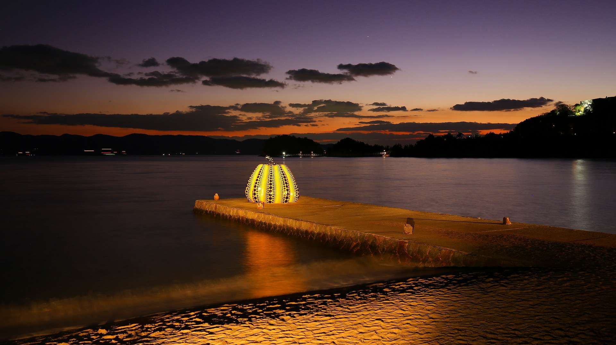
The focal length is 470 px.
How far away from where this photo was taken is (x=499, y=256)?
27.0 ft

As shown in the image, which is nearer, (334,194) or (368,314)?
(368,314)

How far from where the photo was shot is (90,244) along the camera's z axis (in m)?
14.3

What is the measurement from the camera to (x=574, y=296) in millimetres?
6281

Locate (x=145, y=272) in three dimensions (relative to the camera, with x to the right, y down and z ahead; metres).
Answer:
(-3.71, 2.28, 10.70)

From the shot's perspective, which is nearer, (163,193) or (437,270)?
(437,270)

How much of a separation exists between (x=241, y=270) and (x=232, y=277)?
20.2 inches

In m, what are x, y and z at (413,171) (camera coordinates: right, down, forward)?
(16.12, -0.20, 71.25)

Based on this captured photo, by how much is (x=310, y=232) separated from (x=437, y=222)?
3.32 meters

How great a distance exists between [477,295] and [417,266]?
2.52m

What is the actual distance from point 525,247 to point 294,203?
9.07m

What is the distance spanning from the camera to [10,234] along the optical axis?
53.3 feet

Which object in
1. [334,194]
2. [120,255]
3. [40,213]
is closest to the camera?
[120,255]

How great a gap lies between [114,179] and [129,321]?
4604 centimetres

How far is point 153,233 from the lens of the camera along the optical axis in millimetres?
16141

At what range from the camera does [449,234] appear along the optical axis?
1037 centimetres

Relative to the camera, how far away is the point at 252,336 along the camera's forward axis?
583 cm

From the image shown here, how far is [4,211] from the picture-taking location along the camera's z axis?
73.6 feet

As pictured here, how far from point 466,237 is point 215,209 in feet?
33.5

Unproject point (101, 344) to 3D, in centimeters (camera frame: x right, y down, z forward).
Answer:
(-270, 226, 611)

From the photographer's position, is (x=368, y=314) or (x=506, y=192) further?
(x=506, y=192)

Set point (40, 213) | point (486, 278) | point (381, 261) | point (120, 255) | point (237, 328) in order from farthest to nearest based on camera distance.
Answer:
point (40, 213) → point (120, 255) → point (381, 261) → point (486, 278) → point (237, 328)

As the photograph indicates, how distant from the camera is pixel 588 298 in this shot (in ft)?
20.2
